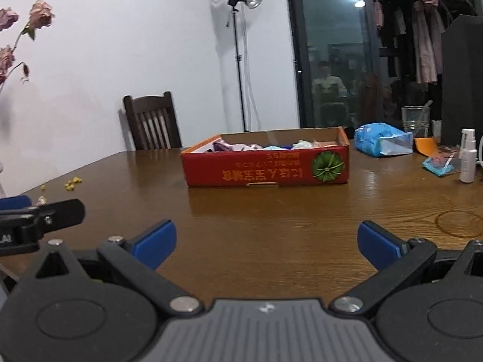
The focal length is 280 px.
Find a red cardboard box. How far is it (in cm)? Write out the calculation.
Pixel: (324, 164)
Endpoints: (182, 162), (348, 155)
Size in pixels = √((348 - 182)² + (162 - 155)²) = 166 px
Physical size ≈ 32.1 cm
Distance = focal length · physical size / size in pixels = 280 · 32.1 / 166 = 54.1 cm
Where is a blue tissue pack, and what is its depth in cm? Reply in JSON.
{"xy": [374, 138], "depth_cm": 65.0}
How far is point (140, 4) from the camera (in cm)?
115.1
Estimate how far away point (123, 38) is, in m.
1.064
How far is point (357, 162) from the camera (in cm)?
61.1
